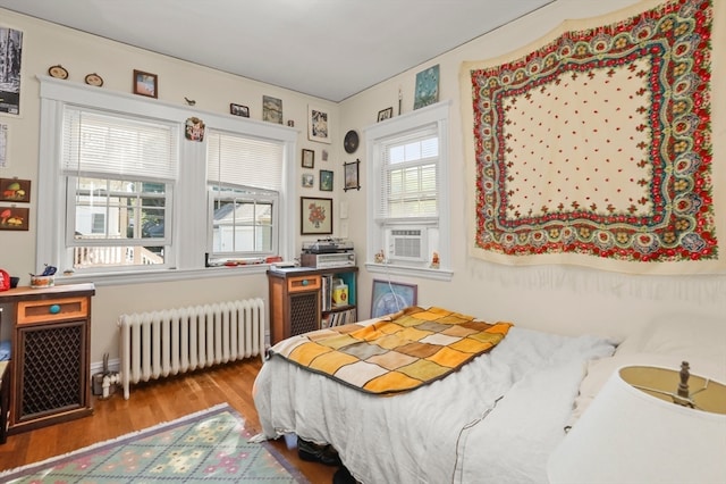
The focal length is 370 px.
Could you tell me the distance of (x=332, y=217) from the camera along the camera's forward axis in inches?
157

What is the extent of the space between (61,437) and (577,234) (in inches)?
126

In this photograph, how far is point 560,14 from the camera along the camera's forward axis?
2.29m

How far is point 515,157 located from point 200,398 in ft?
8.99

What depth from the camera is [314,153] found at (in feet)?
12.7

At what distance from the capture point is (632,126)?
1968mm

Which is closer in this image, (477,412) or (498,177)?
(477,412)

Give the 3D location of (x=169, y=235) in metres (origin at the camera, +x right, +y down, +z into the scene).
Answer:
(-1.62, -0.05, 3.06)

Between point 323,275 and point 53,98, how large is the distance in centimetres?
242

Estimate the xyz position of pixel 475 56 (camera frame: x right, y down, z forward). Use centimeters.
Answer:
(85, -140, 276)

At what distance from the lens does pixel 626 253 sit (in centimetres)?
200

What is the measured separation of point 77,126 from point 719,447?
3.51 meters

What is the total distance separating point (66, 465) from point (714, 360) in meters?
2.93

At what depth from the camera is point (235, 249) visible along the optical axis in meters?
3.43

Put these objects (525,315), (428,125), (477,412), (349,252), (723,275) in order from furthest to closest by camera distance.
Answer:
(349,252), (428,125), (525,315), (723,275), (477,412)

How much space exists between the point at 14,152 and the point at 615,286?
386cm

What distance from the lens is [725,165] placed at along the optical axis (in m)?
1.70

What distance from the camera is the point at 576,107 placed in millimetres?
2174

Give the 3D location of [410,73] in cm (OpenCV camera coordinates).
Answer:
(42, -150, 325)

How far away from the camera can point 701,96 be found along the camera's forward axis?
1.76 metres

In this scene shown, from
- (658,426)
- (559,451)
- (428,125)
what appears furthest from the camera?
(428,125)

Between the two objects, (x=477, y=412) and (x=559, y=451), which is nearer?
(x=559, y=451)
